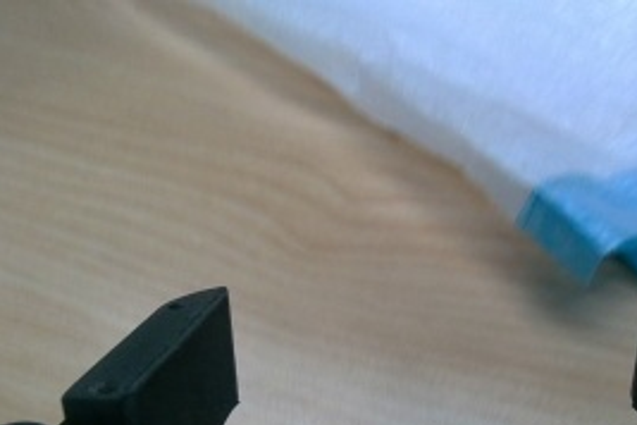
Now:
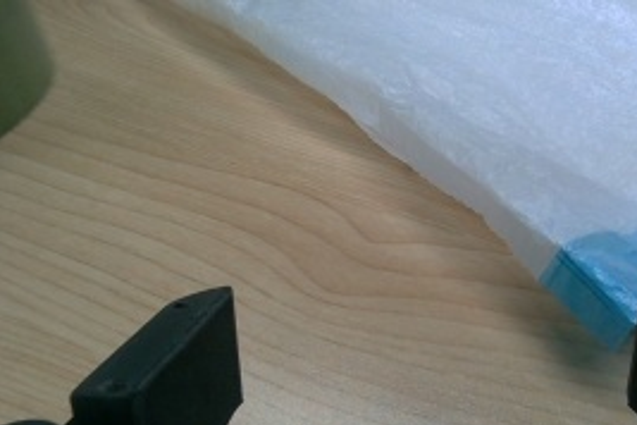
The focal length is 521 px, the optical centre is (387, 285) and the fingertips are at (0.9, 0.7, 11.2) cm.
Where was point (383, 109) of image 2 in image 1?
[363, 76]
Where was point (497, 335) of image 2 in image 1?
[476, 279]
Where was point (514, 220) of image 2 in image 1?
[488, 167]
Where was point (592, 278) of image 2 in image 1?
[565, 214]
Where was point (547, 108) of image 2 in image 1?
[527, 70]
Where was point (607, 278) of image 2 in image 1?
[578, 213]
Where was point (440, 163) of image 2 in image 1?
[417, 120]
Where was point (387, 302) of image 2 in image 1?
[370, 254]
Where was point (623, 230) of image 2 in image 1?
[598, 175]
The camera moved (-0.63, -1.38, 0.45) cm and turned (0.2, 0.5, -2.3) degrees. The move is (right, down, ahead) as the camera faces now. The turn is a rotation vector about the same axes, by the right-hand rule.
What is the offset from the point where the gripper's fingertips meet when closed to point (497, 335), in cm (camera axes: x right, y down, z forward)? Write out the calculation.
In image 1: (476, 279)
Lens distortion: small
Corrected for the turn = (476, 279) rotated by (-0.2, -0.5, 2.3) degrees = (471, 284)
Shift in y = 284 − 335 = -51 px
Pixels from centre = 284 − 285 = -1 px
Depth = (focal length × move down − pixels from centre × move ahead) ÷ shift = (521 × (-1.38) − (-1) × 0.45) ÷ (-51) = (-718.98 − (-0.45)) ÷ (-51) = -718.53 ÷ (-51) = 14.1 cm
Right of the camera = (x − centre x) × depth ÷ focal length = (497 − 387) × 14.1 ÷ 521 = 3.0 cm
Down from the camera = (y − centre y) × depth ÷ focal length = (335 − 285) × 14.1 ÷ 521 = 1.4 cm
From the fingertips = (right, down, depth) − fingertips = (3.0, 1.4, 14.1) − (0.9, 0.7, 11.2) = (2.1, 0.7, 2.9) cm
Between the fingers? no
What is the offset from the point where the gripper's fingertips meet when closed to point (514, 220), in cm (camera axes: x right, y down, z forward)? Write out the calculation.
In image 1: (488, 167)
Lens distortion: small
Corrected for the turn = (488, 167) rotated by (-0.2, -0.5, 2.3) degrees = (488, 173)
Shift in y = 173 − 220 = -47 px
Pixels from centre = 173 − 285 = -112 px
Depth = (focal length × move down − pixels from centre × move ahead) ÷ shift = (521 × (-1.38) − (-112) × 0.45) ÷ (-47) = (-718.98 − (-50.4)) ÷ (-47) = -668.58 ÷ (-47) = 14.2 cm
Right of the camera = (x − centre x) × depth ÷ focal length = (514 − 387) × 14.2 ÷ 521 = 3.5 cm
Down from the camera = (y − centre y) × depth ÷ focal length = (220 − 285) × 14.2 ÷ 521 = -1.8 cm
From the fingertips = (right, down, depth) − fingertips = (3.5, -1.8, 14.2) − (0.9, 0.7, 11.2) = (2.6, -2.5, 3.0) cm
Between the fingers? no
